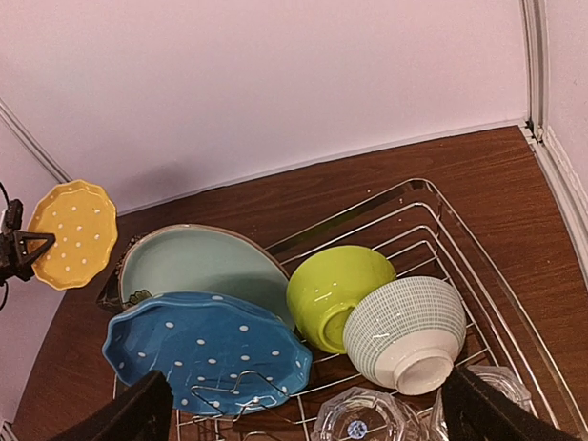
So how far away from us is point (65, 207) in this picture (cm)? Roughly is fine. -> Around 48 cm
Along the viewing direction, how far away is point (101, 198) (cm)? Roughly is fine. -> Around 49 cm
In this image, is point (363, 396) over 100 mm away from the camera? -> Yes
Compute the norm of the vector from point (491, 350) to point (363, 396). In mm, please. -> Around 163 mm
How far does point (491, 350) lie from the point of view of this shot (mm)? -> Around 262 mm
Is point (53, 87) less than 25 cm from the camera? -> No
